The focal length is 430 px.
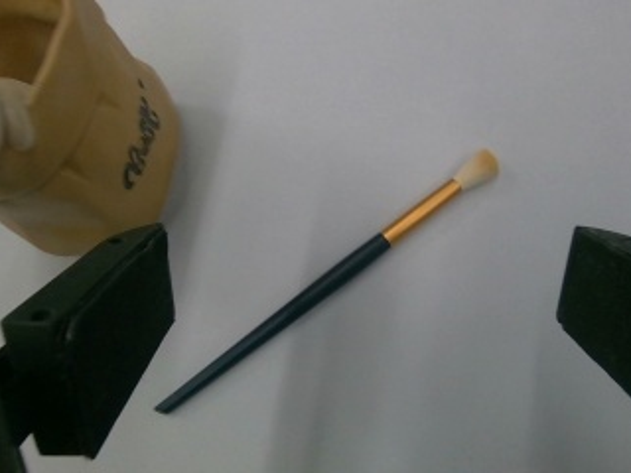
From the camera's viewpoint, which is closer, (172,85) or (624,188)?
(624,188)

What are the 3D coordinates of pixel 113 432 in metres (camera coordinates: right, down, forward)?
(-0.079, 0.077, 0.167)

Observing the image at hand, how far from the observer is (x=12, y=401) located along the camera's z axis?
0.205ft

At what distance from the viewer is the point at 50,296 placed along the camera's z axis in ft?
0.222

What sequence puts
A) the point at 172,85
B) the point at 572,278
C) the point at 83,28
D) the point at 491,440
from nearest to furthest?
the point at 572,278 → the point at 83,28 → the point at 491,440 → the point at 172,85

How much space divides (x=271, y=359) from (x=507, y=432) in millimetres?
89

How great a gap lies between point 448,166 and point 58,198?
0.142 m

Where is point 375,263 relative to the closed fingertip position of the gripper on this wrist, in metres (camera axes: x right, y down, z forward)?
(0.013, 0.003, 0.055)

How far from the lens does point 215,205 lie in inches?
7.21

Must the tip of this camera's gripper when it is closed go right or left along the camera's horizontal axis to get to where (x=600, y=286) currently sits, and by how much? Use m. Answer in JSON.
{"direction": "right", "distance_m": 0.045}

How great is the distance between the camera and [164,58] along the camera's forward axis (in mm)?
204

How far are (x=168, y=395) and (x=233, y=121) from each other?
0.387 feet

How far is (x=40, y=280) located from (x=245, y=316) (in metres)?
0.093

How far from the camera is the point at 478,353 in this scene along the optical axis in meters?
0.156

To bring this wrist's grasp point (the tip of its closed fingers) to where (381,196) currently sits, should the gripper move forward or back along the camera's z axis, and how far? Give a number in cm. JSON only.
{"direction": "forward", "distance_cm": 6.1}

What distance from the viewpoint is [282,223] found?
0.177 m

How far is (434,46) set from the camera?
0.187m

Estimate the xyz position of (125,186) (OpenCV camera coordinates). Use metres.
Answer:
(-0.068, -0.018, 0.153)

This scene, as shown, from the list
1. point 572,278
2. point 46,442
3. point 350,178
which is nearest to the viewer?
point 46,442

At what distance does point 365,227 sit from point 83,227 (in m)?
0.104

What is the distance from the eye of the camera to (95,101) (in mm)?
131

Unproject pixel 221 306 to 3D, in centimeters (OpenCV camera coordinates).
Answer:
(-3.8, 2.8, 17.3)

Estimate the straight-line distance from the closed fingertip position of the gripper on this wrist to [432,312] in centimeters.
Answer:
6.2

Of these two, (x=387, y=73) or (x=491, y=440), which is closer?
(x=491, y=440)

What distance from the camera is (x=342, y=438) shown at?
15.6cm

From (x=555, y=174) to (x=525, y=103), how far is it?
3.3 centimetres
